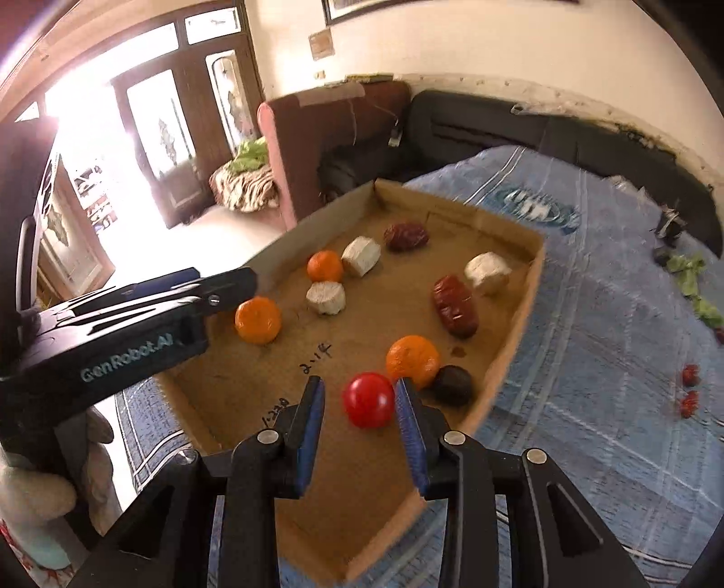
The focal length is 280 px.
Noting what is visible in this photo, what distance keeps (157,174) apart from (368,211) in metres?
3.085

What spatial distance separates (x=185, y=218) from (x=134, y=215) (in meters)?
0.637

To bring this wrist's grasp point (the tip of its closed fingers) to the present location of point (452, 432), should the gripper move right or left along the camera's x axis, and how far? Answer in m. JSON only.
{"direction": "right", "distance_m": 0.029}

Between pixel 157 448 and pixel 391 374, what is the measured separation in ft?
0.582

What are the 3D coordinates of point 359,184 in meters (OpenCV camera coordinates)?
(0.012, -0.619, 1.249)

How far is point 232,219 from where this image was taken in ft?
7.256

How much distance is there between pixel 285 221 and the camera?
65.90 inches

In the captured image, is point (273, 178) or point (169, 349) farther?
point (273, 178)

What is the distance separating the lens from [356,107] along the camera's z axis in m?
1.241

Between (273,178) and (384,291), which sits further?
(273,178)

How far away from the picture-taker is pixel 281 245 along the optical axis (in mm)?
247

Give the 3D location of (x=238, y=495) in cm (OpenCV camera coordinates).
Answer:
(-2.9, 4.4, 5.2)

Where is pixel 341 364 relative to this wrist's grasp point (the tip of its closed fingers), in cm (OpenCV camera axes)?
(-1.2, -0.1, 5.9)

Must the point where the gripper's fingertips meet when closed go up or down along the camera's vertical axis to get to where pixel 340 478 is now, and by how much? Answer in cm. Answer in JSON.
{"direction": "down", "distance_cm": 5.7}

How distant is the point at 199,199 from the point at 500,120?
2926 mm

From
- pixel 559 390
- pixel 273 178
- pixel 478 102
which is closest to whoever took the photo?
pixel 559 390

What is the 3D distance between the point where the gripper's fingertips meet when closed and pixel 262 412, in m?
0.082

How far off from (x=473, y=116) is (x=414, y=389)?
152.8 centimetres

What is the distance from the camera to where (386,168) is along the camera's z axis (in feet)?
4.288

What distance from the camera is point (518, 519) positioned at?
4.9 centimetres

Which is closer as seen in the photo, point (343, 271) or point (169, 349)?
point (169, 349)

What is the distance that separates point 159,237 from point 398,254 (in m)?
3.081

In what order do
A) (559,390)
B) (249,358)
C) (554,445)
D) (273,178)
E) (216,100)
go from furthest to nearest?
(216,100) → (273,178) → (249,358) → (559,390) → (554,445)

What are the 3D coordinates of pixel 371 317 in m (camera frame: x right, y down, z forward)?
(0.011, 0.004, 0.213)

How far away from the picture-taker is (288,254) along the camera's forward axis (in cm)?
25.6

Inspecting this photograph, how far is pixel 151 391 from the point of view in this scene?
0.182 meters

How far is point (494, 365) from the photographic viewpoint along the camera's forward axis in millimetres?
162
